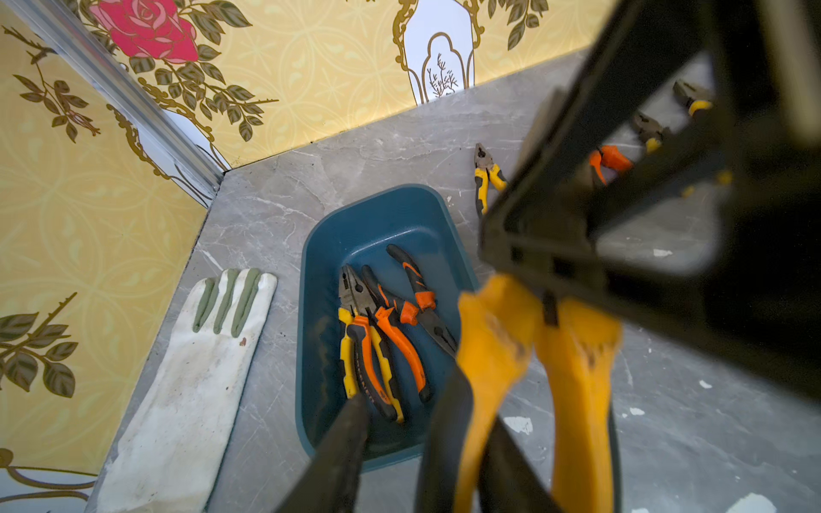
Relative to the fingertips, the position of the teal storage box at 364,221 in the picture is higher.
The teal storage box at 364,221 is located 27.4 centimeters from the end effector's fingertips.
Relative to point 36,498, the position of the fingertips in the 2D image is higher.
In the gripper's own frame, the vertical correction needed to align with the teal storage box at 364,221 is 4.3 centimeters down.
